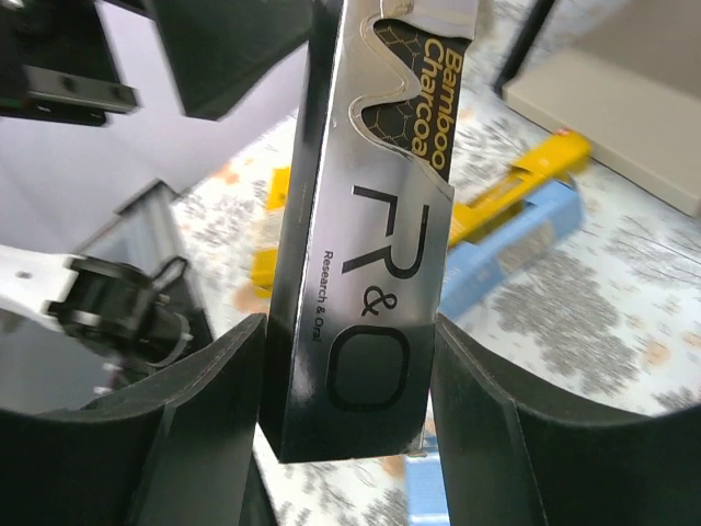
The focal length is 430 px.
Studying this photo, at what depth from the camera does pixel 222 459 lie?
3.77 inches

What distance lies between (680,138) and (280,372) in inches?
16.20

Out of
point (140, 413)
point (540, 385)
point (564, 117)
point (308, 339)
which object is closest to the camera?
point (140, 413)

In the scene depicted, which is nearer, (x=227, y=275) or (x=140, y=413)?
(x=140, y=413)

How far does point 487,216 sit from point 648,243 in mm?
132

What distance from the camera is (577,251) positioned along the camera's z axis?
1.230 ft

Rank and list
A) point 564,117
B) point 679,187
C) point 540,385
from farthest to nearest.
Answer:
point 564,117, point 679,187, point 540,385

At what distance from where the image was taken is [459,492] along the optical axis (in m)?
0.101

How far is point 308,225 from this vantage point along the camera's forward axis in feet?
0.367

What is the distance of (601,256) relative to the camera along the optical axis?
364 millimetres

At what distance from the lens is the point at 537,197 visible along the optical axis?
1.226 feet

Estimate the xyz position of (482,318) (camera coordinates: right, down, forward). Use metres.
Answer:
(0.116, 0.045, 0.380)

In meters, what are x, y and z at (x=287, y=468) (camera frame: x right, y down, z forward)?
(-0.057, 0.179, 0.382)

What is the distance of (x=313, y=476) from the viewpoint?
369 millimetres

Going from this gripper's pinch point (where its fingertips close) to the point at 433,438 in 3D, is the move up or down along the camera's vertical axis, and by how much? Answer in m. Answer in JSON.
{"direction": "down", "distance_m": 0.111}

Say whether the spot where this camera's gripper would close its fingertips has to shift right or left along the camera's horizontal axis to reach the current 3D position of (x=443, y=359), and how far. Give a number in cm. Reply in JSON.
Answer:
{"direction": "right", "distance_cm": 2.7}

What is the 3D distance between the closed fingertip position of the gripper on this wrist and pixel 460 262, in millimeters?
243

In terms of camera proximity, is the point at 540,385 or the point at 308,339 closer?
the point at 540,385

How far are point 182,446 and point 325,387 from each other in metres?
0.045

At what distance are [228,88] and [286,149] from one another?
0.462 meters

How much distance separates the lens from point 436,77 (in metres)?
0.125

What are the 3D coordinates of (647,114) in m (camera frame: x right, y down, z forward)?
(0.269, -0.139, 0.386)

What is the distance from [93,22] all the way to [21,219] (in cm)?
61.4

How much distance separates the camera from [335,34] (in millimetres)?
116

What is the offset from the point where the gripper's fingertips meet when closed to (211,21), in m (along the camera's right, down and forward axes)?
(-0.055, -0.118, 0.023)

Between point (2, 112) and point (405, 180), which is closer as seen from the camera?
point (405, 180)
